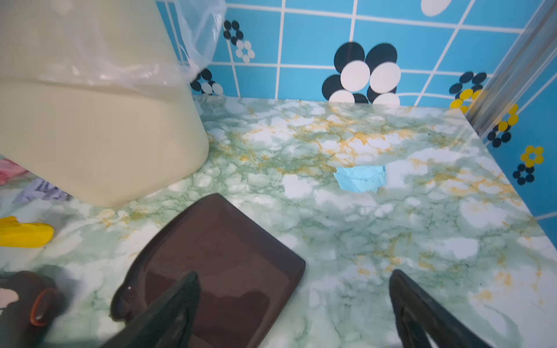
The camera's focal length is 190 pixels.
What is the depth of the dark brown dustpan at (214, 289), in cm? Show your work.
Real span ≈ 16.4 cm
Edge pixels: (147, 243), (270, 327)
Span in the image = sqrt((270 - 147)^2 + (327 - 243)^2) = 149 px
Depth = focal length * real span / span in the image = 190 * 16.4 / 149 = 20.9 cm
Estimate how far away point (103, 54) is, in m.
0.15
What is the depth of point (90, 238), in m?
0.25
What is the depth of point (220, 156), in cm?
33.0
